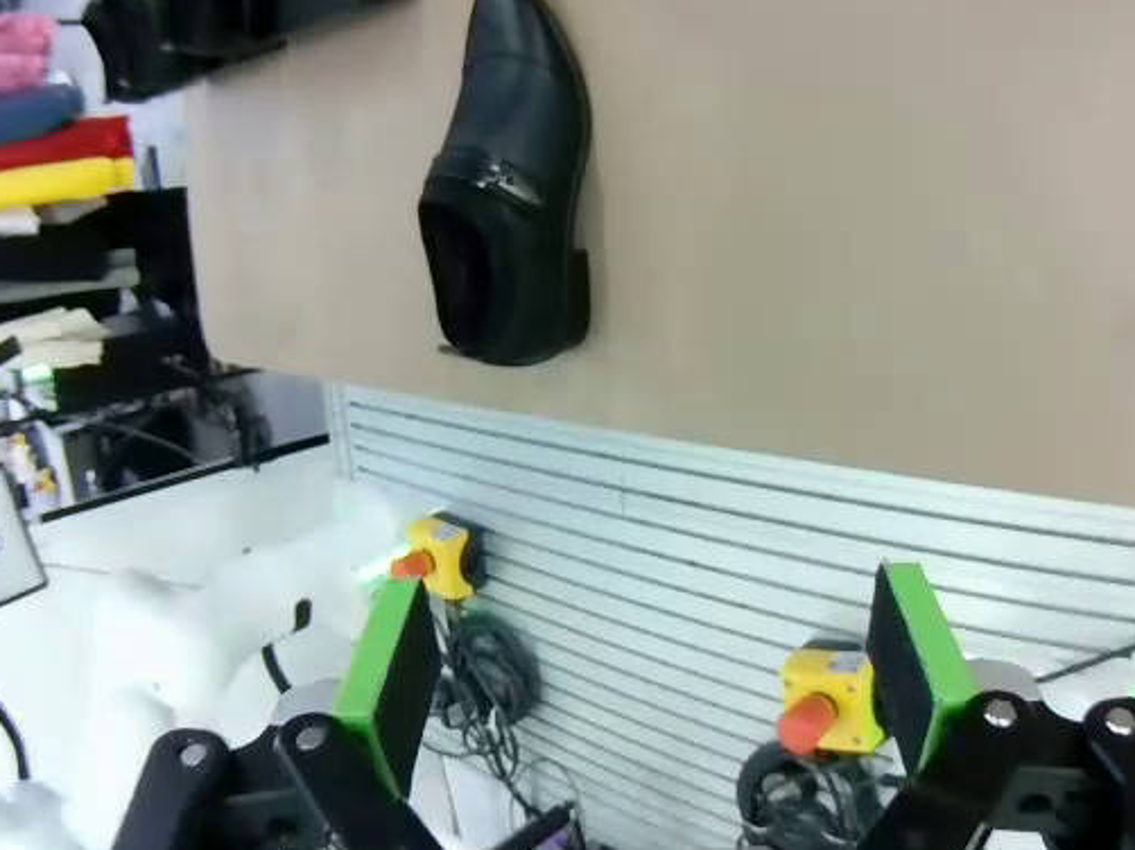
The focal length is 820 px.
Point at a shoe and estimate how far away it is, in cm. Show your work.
Position in the image: (500, 191)
Opposite edges: (432, 169), (582, 169)
Apparent size = 582 - 432 = 150 px
Real size ~ 9.7 cm
Distance = focal length * real size / apparent size = 820 * 9.7 / 150 = 53.0 cm
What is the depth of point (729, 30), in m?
0.46
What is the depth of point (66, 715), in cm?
86.5
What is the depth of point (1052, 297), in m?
0.38
